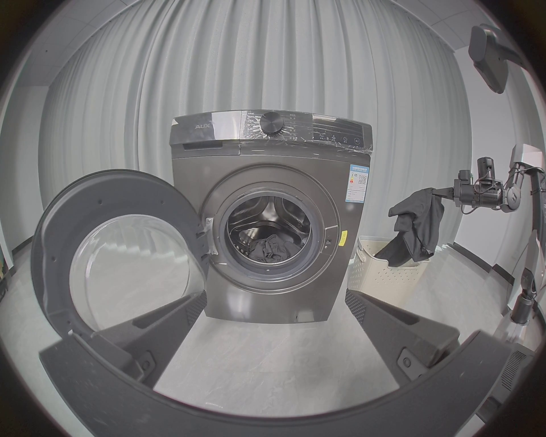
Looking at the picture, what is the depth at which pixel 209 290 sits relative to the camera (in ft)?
1.76

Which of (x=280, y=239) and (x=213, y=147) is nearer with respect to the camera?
(x=213, y=147)

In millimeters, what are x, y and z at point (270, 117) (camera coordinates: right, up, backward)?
(-6, 251, -330)

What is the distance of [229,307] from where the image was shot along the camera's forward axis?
22.35 inches

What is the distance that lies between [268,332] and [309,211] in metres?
0.58

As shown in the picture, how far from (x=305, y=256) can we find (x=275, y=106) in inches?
33.51

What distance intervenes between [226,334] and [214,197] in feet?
1.99

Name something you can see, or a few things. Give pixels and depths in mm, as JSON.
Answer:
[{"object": "drum", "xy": [267, 228], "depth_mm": 769}]

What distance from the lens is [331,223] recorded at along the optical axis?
44.7cm

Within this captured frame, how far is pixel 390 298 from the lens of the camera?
1.939ft

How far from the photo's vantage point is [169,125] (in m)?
0.77

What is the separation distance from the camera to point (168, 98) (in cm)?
68.1

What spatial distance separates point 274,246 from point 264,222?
0.15 m

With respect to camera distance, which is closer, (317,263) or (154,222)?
(154,222)

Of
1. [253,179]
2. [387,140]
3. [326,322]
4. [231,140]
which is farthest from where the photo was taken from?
[387,140]

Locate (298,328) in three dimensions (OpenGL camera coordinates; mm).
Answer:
(124, -527, -598)

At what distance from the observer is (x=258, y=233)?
0.78 metres

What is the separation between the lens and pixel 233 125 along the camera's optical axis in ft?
1.12
